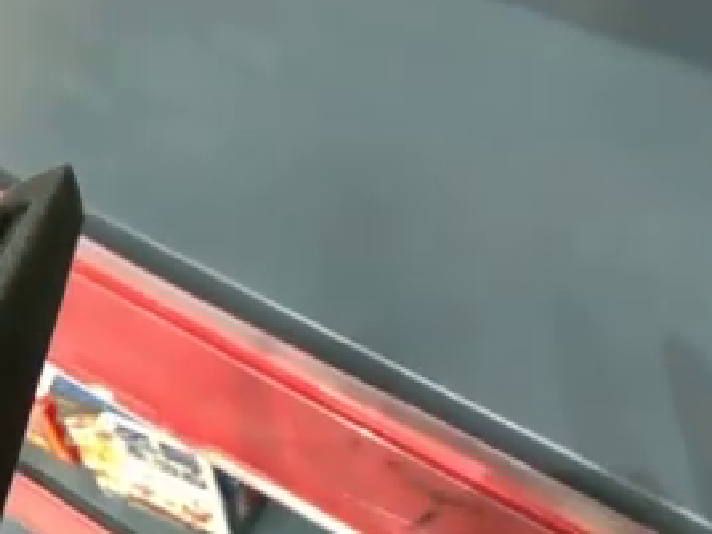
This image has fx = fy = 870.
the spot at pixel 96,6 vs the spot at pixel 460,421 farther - the spot at pixel 96,6
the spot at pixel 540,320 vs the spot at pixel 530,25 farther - the spot at pixel 530,25
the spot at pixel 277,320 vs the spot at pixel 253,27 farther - the spot at pixel 253,27
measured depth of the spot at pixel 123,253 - 212 mm
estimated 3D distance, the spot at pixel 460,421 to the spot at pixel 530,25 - 129 mm
